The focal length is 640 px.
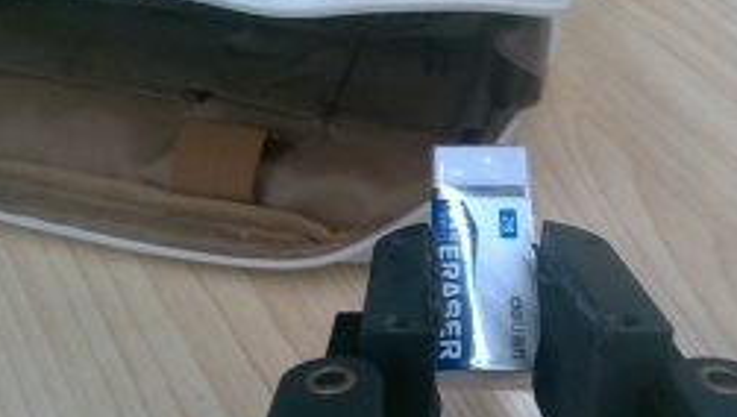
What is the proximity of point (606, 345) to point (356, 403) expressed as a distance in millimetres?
28

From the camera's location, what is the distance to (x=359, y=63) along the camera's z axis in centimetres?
19.1

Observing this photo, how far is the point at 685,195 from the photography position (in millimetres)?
163

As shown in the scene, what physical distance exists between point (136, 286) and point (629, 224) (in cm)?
13.2

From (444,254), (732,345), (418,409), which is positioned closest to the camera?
(418,409)

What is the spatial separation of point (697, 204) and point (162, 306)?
0.470ft

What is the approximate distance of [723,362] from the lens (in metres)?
0.067

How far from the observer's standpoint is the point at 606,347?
2.69 inches

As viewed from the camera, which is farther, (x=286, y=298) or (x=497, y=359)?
(x=286, y=298)

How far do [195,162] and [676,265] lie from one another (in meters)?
0.128

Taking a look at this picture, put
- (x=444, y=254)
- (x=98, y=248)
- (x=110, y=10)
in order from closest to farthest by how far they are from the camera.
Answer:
(x=444, y=254), (x=98, y=248), (x=110, y=10)

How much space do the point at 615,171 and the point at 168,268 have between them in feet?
0.409

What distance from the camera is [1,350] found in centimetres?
17.4

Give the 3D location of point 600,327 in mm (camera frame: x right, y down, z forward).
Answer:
(26, 13, 69)

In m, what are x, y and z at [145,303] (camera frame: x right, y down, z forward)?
(-0.058, 0.025, 0.174)

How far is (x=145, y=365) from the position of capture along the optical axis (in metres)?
0.164

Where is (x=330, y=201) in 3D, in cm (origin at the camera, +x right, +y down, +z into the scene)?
(-0.9, -0.2, 17.0)

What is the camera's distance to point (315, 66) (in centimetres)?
19.4

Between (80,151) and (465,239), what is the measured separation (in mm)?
145

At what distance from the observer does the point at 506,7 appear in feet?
0.391

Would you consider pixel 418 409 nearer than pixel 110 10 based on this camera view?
Yes

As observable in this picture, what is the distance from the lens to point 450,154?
4.11 inches

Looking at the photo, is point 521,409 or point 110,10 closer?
point 521,409
